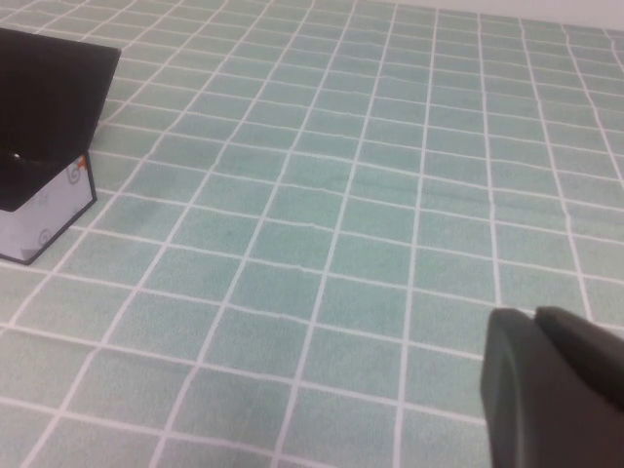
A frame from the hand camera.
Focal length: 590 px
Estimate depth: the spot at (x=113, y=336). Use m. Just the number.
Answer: 0.297
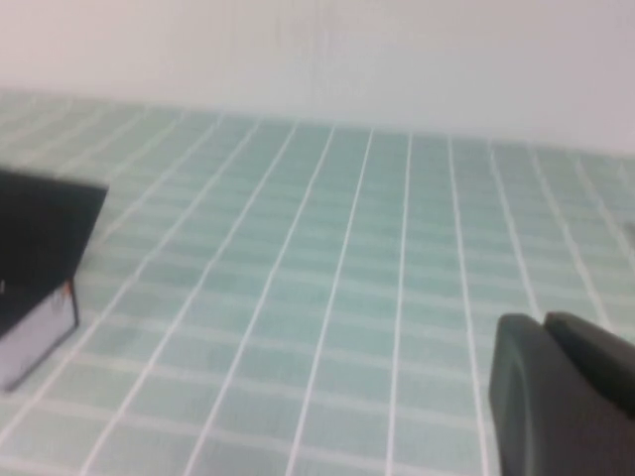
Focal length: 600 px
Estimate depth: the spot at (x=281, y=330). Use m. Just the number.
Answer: 0.407
